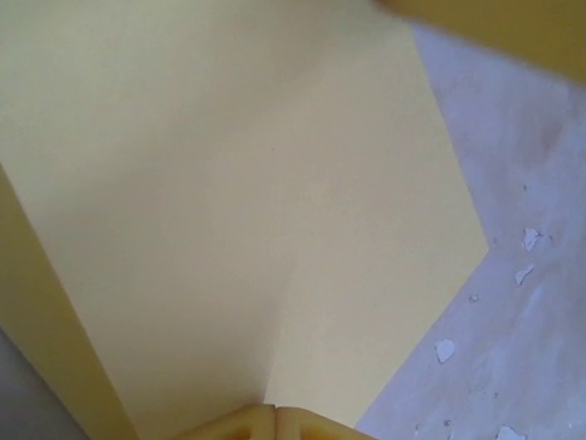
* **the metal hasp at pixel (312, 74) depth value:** Not in the image.
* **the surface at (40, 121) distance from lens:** 6.9 cm.
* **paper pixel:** (237, 200)
